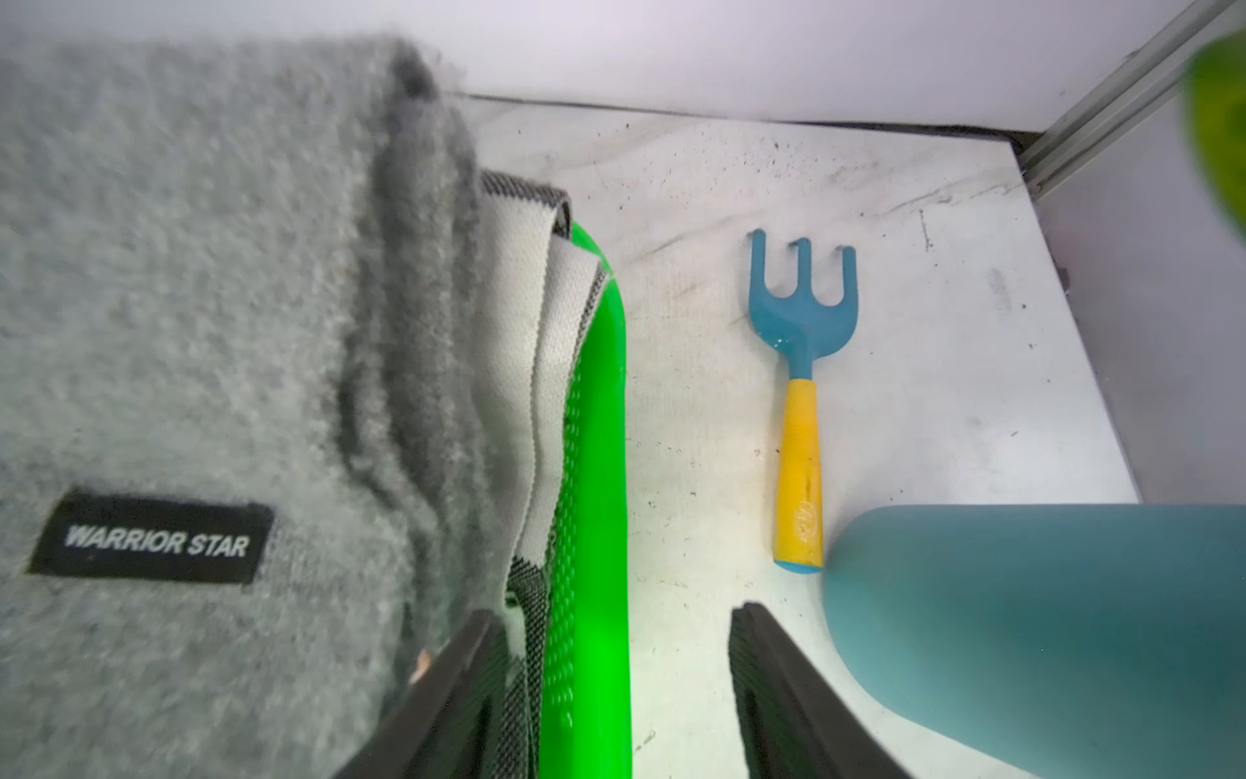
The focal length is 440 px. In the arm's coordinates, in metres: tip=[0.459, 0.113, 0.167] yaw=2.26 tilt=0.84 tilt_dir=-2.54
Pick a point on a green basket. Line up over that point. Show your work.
Green basket: at (586, 696)
Where the gripper would land: (602, 611)
Offset right in the image ≈ -0.004 m
Offset up in the image ≈ -0.022 m
Image right, in the arm's axes = (cos(yaw), sin(yaw)) = (cos(2.26), sin(2.26)) = (-0.636, 0.772)
Image up, in the arm's axes = (-sin(yaw), cos(yaw)) = (-0.772, -0.636)
Move = offset right × image right + offset up × image up = -0.004 × (-0.636, 0.772) + (-0.022) × (-0.772, -0.636) = (0.020, 0.011) m
Target = tip + move = (0.459, 0.113) + (0.020, 0.011) = (0.479, 0.124) m
Distance to move = √(0.020² + 0.011²) = 0.023 m
Already lined up (within 0.02 m)? 0.023 ≥ 0.02, so no
